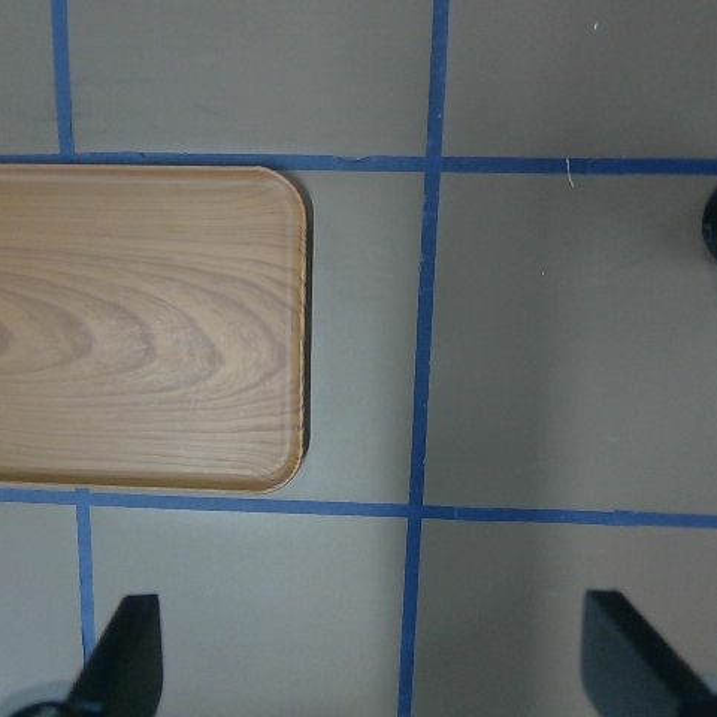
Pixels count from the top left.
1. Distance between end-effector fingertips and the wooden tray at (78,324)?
0.375 m
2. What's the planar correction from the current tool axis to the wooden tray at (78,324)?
left by 0.176 m, up by 0.048 m
